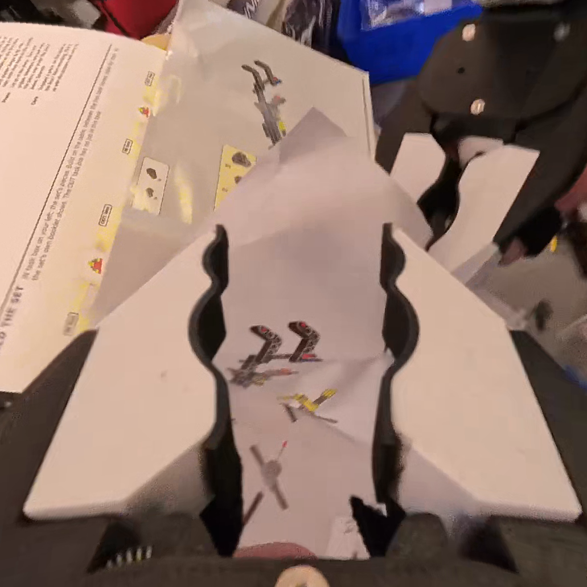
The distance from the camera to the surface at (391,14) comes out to 0.70m.
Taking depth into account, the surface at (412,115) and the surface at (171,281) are 0.16m apart.
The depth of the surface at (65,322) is 0.24m.
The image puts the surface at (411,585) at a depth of 0.05m.
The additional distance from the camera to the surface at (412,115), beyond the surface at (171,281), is 0.11m.
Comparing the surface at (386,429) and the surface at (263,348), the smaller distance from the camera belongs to the surface at (386,429).
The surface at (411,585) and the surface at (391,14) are 0.82m apart.
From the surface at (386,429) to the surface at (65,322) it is 0.22m.
